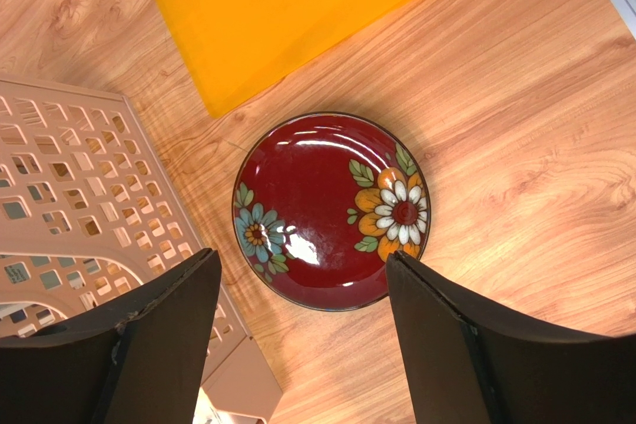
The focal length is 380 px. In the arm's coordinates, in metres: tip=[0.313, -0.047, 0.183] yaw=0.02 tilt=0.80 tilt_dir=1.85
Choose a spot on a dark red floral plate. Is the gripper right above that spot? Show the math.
Dark red floral plate: pixel (329, 199)
Spot straight below the gripper: (356, 209)
Error right in the image ≈ -0.022 m
Error up in the image ≈ 0.007 m
Image right, in the arm's axes = (cos(yaw), sin(yaw)) = (cos(0.02), sin(0.02)) = (1.000, 0.020)
Image up, in the arm's axes = (-sin(yaw), cos(yaw)) = (-0.020, 1.000)
Move = error right × image right + error up × image up = -0.022 × (1.000, 0.020) + 0.007 × (-0.020, 1.000) = (-0.022, 0.007) m
New position = tip + move = (0.313, -0.047) + (-0.022, 0.007) = (0.291, -0.040) m
Distance to move = √((-0.022)² + 0.007²) = 0.023 m
Lined up (within 0.02 m)? 0.023 ≥ 0.02, so no
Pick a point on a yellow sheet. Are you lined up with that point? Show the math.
Yellow sheet: pixel (245, 40)
Spot straight below the gripper: (356, 209)
Error right in the image ≈ -0.093 m
Error up in the image ≈ 0.139 m
Image right, in the arm's axes = (cos(yaw), sin(yaw)) = (cos(0.02), sin(0.02)) = (1.000, 0.020)
Image up, in the arm's axes = (-sin(yaw), cos(yaw)) = (-0.020, 1.000)
Move = error right × image right + error up × image up = -0.093 × (1.000, 0.020) + 0.139 × (-0.020, 1.000) = (-0.096, 0.137) m
New position = tip + move = (0.313, -0.047) + (-0.096, 0.137) = (0.217, 0.090) m
Distance to move = √((-0.096)² + 0.137²) = 0.167 m
Lined up (within 0.02 m)? 0.167 ≥ 0.02, so no
